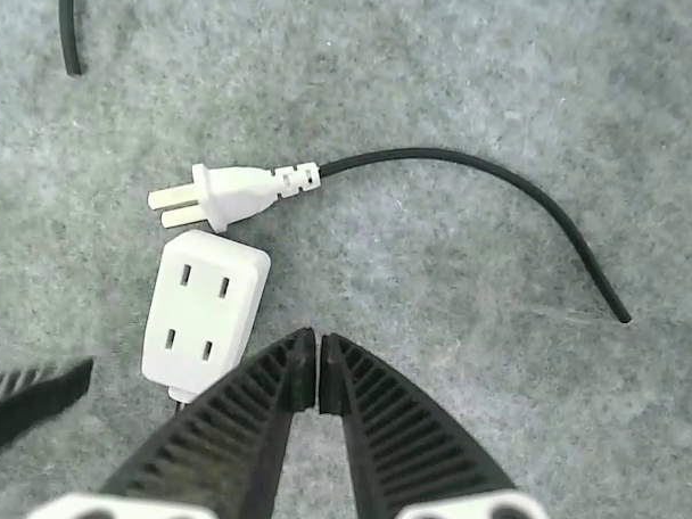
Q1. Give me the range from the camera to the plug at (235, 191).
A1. 6.6 in

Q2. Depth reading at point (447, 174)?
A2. 6.9 in

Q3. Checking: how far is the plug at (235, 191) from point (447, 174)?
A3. 2.8 in

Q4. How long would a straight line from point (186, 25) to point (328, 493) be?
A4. 6.7 in

